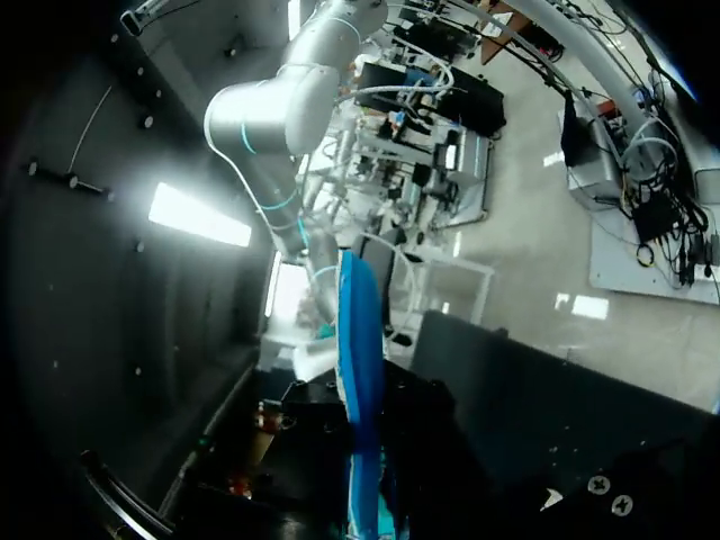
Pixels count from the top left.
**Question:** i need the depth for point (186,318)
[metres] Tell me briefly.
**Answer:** Relative to the camera, point (186,318) sits at a depth of 3.03 metres.

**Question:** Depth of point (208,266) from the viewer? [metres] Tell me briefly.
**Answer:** Measured from the camera, point (208,266) is 3.60 metres away.

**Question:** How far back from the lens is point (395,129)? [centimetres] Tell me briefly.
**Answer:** Along the camera's viewing axis, point (395,129) is 205 centimetres out.

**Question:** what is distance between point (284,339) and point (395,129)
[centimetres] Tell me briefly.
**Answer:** As the crow flies, point (284,339) to point (395,129) is 609 centimetres.

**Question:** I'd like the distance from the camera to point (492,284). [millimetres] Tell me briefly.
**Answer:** Along the camera's viewing axis, point (492,284) is 1458 millimetres out.

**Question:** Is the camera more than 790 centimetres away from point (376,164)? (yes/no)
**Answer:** no

